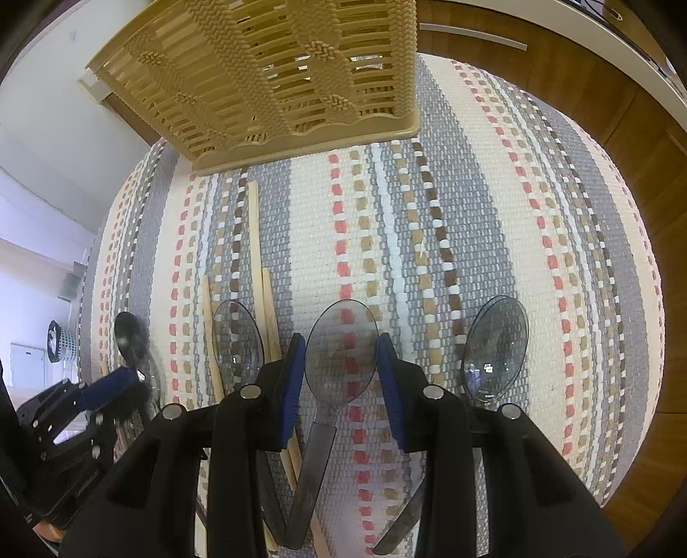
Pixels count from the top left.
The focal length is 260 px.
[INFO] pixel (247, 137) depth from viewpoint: 152 mm.
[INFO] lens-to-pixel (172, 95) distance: 103 mm.
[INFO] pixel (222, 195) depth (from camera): 177 mm.
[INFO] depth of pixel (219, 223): 170 mm.
